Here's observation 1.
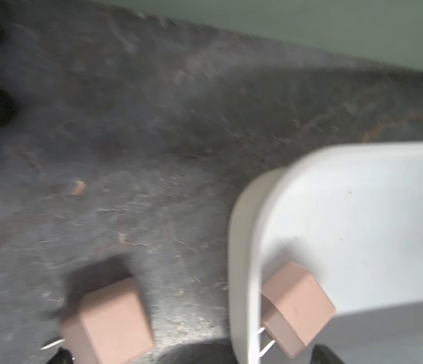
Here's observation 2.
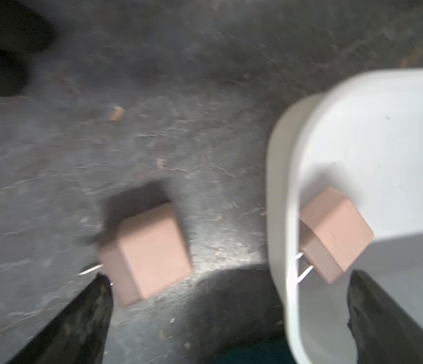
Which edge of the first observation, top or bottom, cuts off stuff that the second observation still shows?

bottom

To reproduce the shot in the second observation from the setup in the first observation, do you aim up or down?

down

